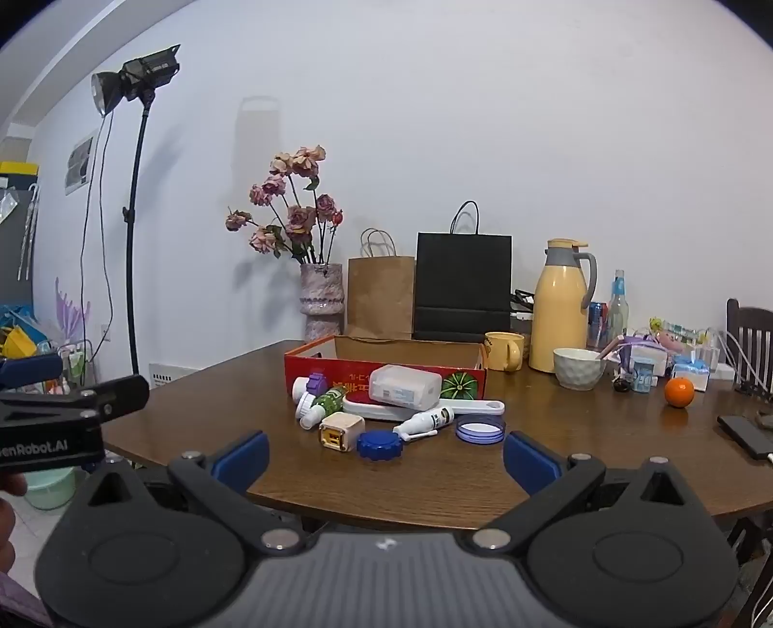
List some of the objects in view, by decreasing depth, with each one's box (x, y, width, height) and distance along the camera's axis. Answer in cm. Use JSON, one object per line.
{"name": "black paper bag", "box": [413, 233, 99, 109], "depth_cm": 91.6}
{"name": "green white bottle", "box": [607, 270, 22, 73], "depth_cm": 87.6}
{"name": "yellow mug", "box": [484, 332, 41, 39], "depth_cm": 78.2}
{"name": "yellow thermos jug", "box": [529, 239, 68, 133], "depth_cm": 73.5}
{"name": "white bowl", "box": [554, 348, 52, 43], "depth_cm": 62.7}
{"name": "red cardboard box", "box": [284, 336, 203, 63], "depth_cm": 55.6}
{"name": "green white bottle", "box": [297, 385, 50, 45], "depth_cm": 50.5}
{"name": "orange fruit", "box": [664, 377, 31, 31], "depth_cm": 50.2}
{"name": "blue plastic lid", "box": [456, 414, 49, 30], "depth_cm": 46.1}
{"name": "clear plastic box", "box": [369, 365, 73, 46], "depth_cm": 46.0}
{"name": "white tube", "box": [393, 407, 61, 31], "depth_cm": 45.0}
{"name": "blue plastic lid", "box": [357, 430, 45, 31], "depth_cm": 39.8}

